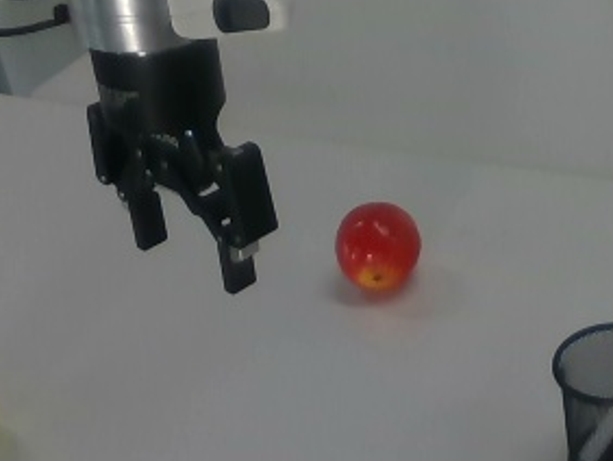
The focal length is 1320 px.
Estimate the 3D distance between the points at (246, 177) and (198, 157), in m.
0.03
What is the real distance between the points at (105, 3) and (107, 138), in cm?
14.6
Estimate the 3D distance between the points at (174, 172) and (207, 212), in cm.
3.1
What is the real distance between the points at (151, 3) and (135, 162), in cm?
12.9
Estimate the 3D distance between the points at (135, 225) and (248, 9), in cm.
20.3
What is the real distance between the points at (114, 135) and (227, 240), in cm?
11.9
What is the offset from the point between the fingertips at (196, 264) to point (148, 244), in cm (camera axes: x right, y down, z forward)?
-3.6, -1.3, 2.1
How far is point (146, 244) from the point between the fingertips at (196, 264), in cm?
4.4
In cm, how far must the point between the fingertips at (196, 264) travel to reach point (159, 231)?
4.5
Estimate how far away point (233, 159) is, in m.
0.78
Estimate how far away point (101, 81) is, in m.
0.78
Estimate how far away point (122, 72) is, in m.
0.77
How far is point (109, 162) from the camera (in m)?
0.87
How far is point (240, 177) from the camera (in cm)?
78.6
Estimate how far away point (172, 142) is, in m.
0.81
